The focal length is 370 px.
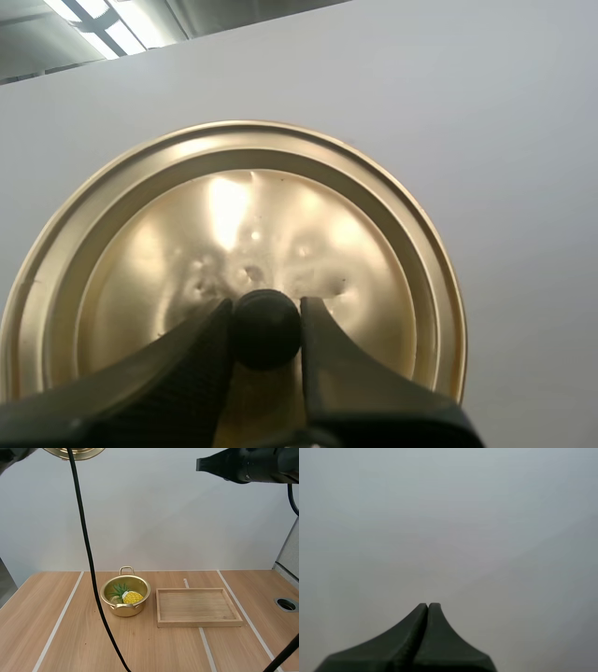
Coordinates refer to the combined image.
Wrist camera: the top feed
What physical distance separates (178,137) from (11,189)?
0.909ft

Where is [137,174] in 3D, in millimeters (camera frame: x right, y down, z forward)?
(-65, -19, 141)

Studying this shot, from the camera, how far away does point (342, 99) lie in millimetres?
336

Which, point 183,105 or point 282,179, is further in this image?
point 183,105

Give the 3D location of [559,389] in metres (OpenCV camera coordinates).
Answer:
(0.225, 0.148, 0.319)

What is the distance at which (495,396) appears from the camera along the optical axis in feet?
1.04

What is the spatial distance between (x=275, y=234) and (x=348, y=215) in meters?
0.03

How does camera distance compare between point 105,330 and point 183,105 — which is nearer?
point 105,330

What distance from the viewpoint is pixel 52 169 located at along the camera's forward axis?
0.33 metres

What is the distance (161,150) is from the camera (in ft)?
0.47

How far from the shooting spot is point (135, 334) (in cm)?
13.5

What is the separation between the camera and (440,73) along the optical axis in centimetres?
33.9

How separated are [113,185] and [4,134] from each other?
11.59 inches

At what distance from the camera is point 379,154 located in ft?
1.09

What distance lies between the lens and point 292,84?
340mm

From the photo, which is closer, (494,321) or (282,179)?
(282,179)

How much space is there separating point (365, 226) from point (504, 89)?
277mm
